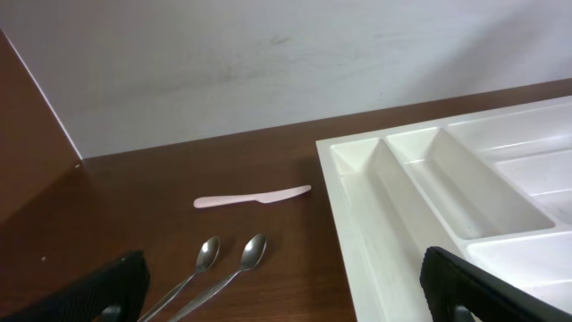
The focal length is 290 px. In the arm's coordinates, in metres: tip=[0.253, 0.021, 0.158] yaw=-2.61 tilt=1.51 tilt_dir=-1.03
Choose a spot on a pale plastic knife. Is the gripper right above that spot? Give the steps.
Pale plastic knife: at (271, 197)
Where the gripper would land: below the image
Offset right in the image ≈ -0.051 m
Offset up in the image ≈ 0.266 m
Image right, in the arm's axes = (cos(yaw), sin(yaw)) = (cos(-2.61), sin(-2.61)) = (-0.862, -0.507)
Image up, in the arm's axes = (-sin(yaw), cos(yaw)) = (0.507, -0.862)
Move = offset right · image right + offset up · image up = -0.051 · (-0.862, -0.507) + 0.266 · (0.507, -0.862) = (0.179, -0.203) m
Target = tip + move = (0.253, 0.021) + (0.179, -0.203) = (0.432, -0.182) m
Length of the move = √(0.179² + (-0.203)²) = 0.271 m
Lined up (within 0.02 m)? 0.271 ≥ 0.02, so no
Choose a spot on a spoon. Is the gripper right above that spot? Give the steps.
Spoon: at (209, 249)
Where the gripper would land: below the image
Offset right in the image ≈ -0.118 m
Offset up in the image ≈ 0.173 m
Image right, in the arm's axes = (cos(yaw), sin(yaw)) = (cos(-2.61), sin(-2.61)) = (-0.862, -0.507)
Image up, in the arm's axes = (-sin(yaw), cos(yaw)) = (0.507, -0.862)
Move = offset right · image right + offset up · image up = -0.118 · (-0.862, -0.507) + 0.173 · (0.507, -0.862) = (0.189, -0.089) m
Target = tip + move = (0.253, 0.021) + (0.189, -0.089) = (0.442, -0.068) m
Length of the move = √(0.189² + (-0.089)²) = 0.209 m
Lined up (within 0.02 m)? 0.209 ≥ 0.02, so no
